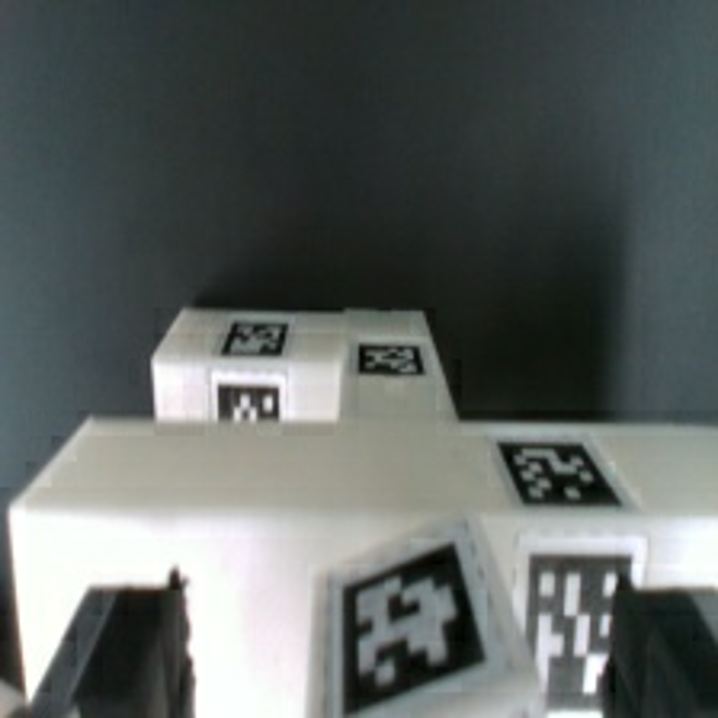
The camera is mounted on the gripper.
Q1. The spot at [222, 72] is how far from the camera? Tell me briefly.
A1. The distance between the lens and the spot at [222, 72] is 181mm.

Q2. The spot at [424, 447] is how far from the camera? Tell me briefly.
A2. The distance between the lens and the spot at [424, 447] is 117mm.

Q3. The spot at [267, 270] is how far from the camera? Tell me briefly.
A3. The distance between the lens and the spot at [267, 270] is 191mm.

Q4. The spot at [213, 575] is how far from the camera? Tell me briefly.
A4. The distance between the lens and the spot at [213, 575] is 99mm.

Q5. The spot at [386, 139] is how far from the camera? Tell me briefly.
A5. The distance between the lens and the spot at [386, 139] is 185mm.

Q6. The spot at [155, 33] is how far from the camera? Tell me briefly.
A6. The distance between the lens and the spot at [155, 33] is 178mm.

